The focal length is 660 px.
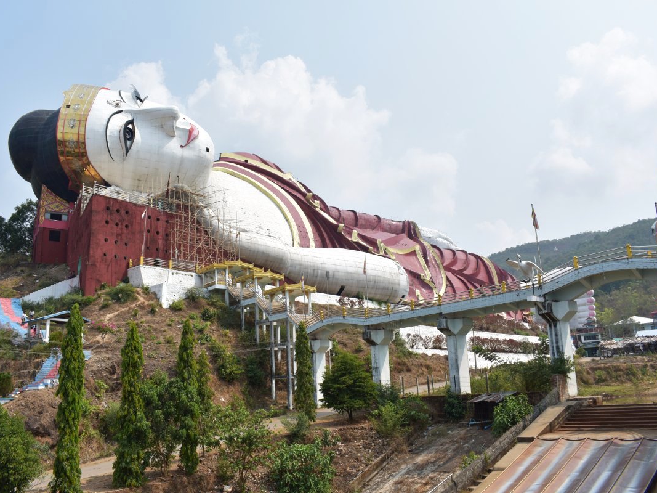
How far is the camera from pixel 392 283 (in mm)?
45046

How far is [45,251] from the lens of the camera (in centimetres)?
4161

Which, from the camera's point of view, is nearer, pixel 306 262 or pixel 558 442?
pixel 558 442

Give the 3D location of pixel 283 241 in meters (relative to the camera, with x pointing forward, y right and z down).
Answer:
(44.54, -3.06, -0.35)

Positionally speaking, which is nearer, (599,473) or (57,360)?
(599,473)

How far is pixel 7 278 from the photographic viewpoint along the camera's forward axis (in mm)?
40472

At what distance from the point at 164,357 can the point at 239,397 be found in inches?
149

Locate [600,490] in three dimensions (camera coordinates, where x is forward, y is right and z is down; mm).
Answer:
(12941, 5318, 4761)

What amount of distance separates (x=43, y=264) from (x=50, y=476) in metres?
24.4

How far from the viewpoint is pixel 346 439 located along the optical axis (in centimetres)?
2233

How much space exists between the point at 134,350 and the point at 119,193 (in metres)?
21.2

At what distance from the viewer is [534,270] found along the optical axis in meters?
23.7

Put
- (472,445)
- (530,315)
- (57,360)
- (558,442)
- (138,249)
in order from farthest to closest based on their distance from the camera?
(530,315) > (138,249) > (57,360) > (472,445) > (558,442)

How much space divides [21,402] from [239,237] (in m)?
19.7

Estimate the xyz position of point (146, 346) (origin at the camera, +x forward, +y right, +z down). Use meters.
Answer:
(29.14, -8.12, 4.45)

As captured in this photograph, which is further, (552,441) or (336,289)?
(336,289)

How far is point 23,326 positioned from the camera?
31075 millimetres

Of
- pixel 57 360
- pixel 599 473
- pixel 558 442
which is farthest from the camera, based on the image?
pixel 57 360

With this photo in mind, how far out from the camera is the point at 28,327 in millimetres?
30244

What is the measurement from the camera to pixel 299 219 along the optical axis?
48183 mm

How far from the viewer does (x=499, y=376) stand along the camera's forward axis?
84.2ft

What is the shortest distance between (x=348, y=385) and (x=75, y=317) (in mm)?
10940

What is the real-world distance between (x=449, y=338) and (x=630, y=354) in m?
17.6
